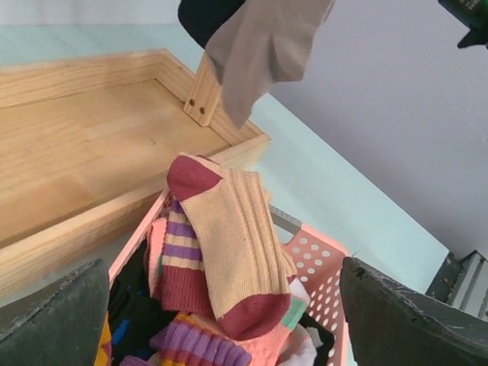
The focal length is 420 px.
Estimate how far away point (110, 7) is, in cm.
73.4
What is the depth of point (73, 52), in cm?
64.7
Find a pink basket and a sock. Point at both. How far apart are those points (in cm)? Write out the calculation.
Pink basket: at (316, 252), depth ~ 46.6 cm
Sock: at (219, 193), depth ~ 39.1 cm
Gap in the image plane ~ 12.3 cm
Depth gap = 46.6 - 39.1 = 7.5 cm
Distance = sqrt(gap in the image plane**2 + depth gap**2) = sqrt(12.3**2 + 7.5**2) = 14.4 cm
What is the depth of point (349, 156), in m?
0.858
